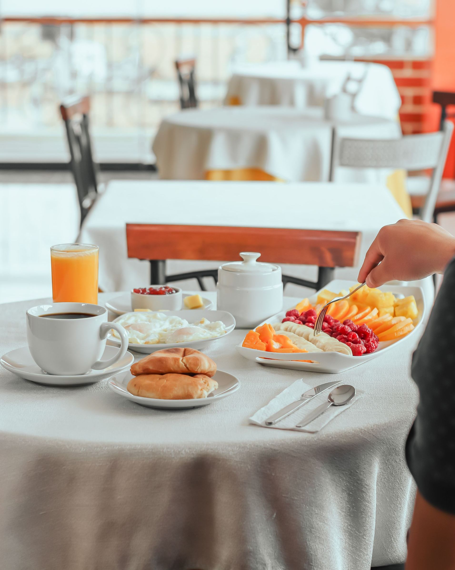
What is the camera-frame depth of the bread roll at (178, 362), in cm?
158.6
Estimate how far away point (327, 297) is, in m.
1.870
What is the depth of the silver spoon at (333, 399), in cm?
158.3
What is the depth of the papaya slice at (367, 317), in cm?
180.5
